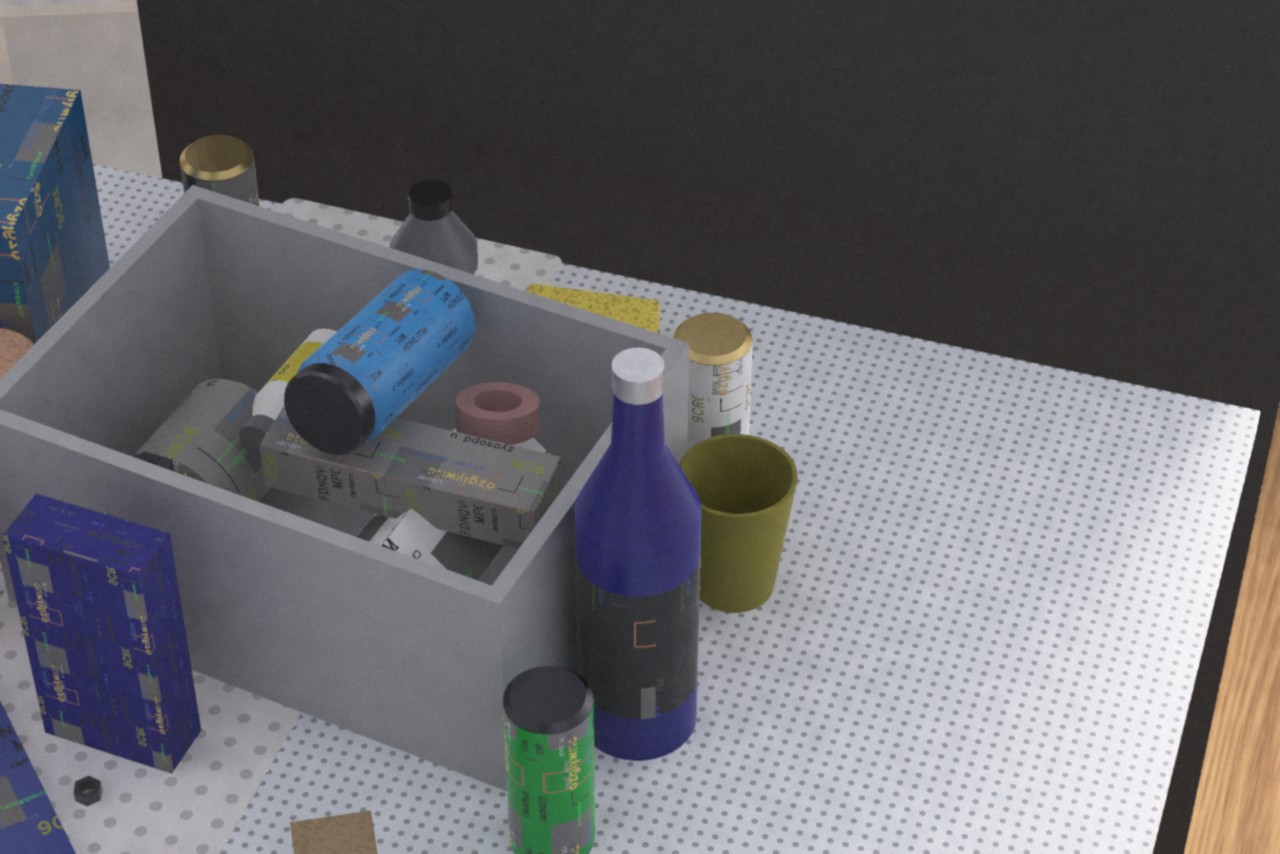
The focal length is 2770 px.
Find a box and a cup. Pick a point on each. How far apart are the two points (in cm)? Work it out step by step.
Box: at (104, 631), depth ≈ 167.6 cm
Cup: at (740, 539), depth ≈ 179.4 cm
Gap across the image ≈ 39.2 cm
Depth gap = 179.4 - 167.6 = 11.8 cm
Straight-line distance = √(gap across the image² + depth gap²) = √(39.2² + 11.8²) = 40.9 cm
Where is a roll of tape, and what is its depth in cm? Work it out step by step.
Position in the image: (498, 412)
Edge pixels: (455, 410), (538, 415)
Apparent size = √((538 - 455)² + (415 - 410)²) = 83 px
Actual size ≈ 5.4 cm
Depth = focal length × actual size / apparent size = 2770 × 5.4 / 83 = 180.2 cm
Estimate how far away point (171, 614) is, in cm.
168.6
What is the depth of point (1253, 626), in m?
3.009
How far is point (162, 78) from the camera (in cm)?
230.4
